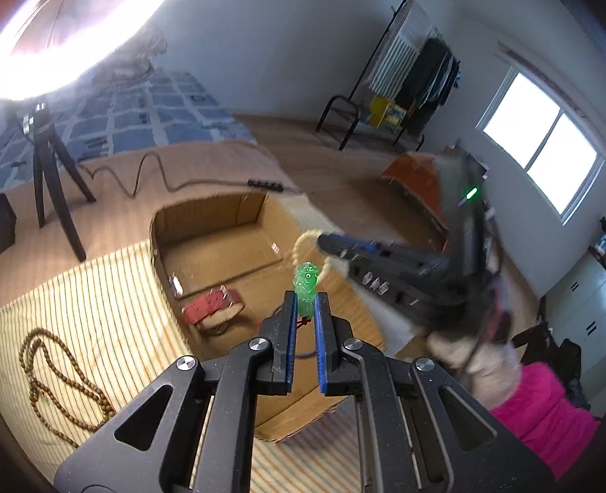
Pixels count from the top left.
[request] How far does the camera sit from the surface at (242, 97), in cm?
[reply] I'd estimate 146.7 cm.
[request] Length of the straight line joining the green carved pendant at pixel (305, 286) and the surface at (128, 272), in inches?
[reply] Close to 9.2 in.
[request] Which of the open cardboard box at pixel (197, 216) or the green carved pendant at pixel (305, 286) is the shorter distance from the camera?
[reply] It's the green carved pendant.
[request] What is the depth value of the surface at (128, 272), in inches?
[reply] I'd estimate 8.8 in.
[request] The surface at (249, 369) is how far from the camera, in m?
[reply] 0.063 m from the camera.
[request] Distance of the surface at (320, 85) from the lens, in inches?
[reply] Somewhere near 67.8 in.
